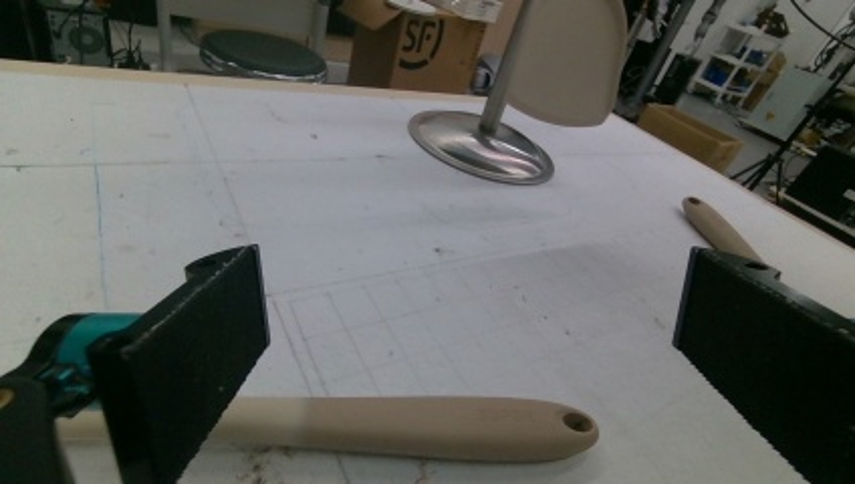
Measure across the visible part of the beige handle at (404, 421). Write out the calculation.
True size: about 1.9 cm
Endpoints: (404, 398), (404, 454)
Apparent size = 454 - 398 = 56 px
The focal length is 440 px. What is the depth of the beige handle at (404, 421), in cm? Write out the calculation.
Distance = focal length * true size / apparent size = 440 * 1.9 / 56 = 14.9 cm
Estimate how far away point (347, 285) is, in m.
0.23
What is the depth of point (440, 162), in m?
0.38
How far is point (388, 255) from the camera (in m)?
0.26
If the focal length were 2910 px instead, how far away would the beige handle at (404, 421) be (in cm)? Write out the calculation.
Distance = focal length * true size / apparent size = 2910 * 1.9 / 56 = 98.7 cm
